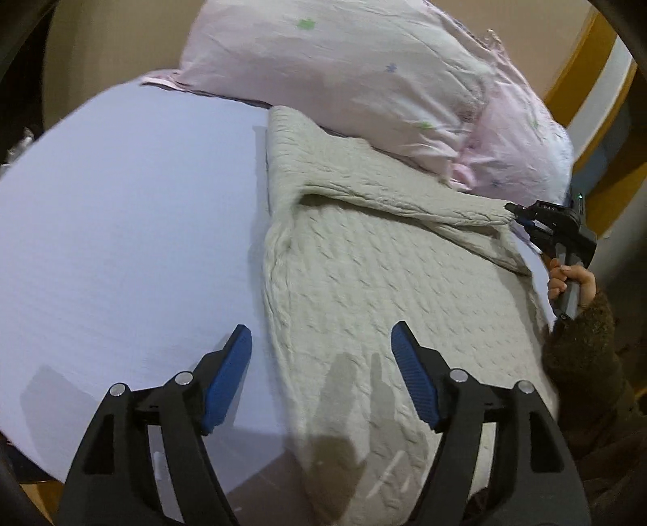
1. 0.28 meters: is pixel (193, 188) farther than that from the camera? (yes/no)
no
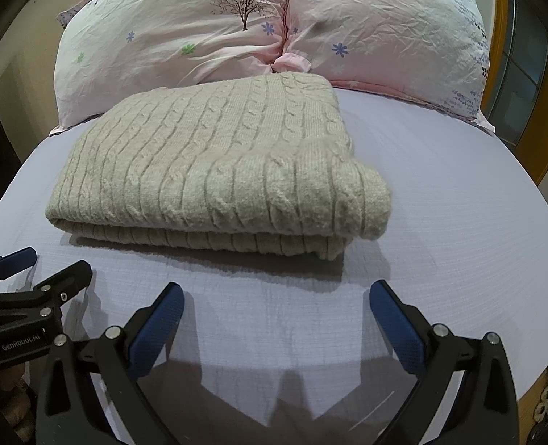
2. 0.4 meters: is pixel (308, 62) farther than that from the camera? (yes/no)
no
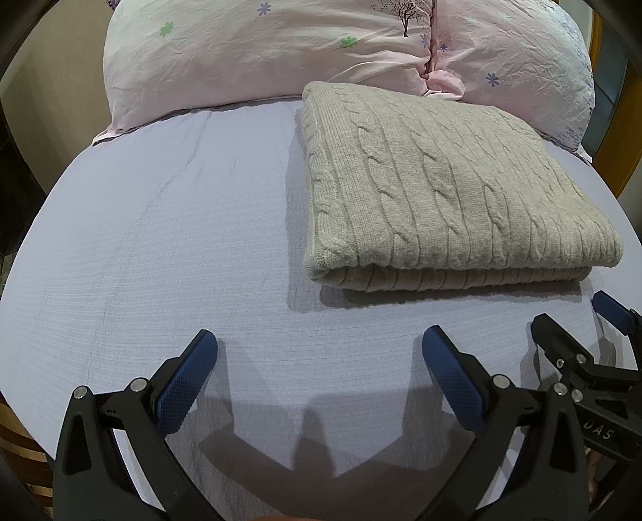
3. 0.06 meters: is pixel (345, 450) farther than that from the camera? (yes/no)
yes
